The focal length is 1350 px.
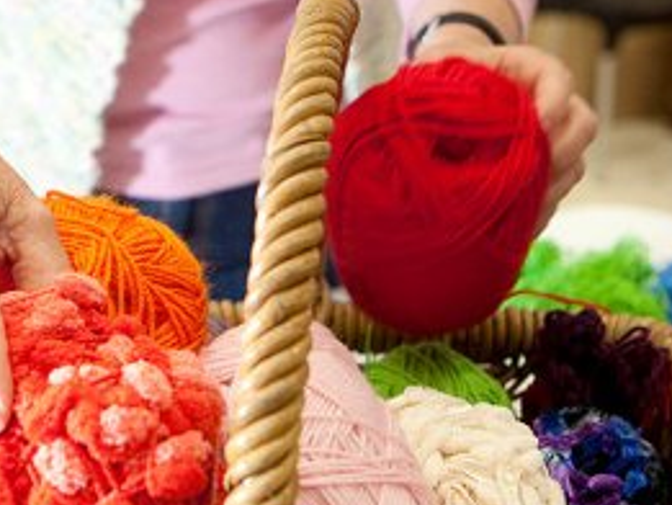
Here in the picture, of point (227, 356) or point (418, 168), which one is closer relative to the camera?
point (227, 356)

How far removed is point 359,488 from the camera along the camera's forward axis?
52 cm

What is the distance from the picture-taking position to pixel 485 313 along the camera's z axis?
0.75m

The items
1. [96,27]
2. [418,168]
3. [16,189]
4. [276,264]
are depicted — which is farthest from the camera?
[96,27]

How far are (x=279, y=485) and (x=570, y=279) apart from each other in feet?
1.93

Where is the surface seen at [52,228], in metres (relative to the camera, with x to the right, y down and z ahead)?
(-0.12, -0.01, 0.58)

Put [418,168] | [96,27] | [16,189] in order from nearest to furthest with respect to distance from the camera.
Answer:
[16,189], [418,168], [96,27]

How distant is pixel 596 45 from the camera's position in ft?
13.2

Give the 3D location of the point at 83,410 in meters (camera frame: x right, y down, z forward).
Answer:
(-0.09, 0.05, 0.46)

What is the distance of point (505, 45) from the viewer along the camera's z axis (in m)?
0.83

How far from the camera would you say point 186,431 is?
0.47 meters

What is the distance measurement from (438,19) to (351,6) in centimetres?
29

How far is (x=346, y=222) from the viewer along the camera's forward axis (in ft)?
2.33

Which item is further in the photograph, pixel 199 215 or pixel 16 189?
pixel 199 215

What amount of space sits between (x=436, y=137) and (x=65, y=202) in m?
0.19

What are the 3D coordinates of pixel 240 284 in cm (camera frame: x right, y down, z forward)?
(-7, 2, 103)

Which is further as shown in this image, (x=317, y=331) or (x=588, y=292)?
(x=588, y=292)

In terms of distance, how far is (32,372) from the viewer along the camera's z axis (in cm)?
48

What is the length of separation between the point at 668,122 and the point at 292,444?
149 inches

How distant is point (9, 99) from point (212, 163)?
0.16 meters

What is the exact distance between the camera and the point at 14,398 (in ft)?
1.56

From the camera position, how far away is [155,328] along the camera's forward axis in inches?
23.4

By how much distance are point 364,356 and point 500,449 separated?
7.5 inches
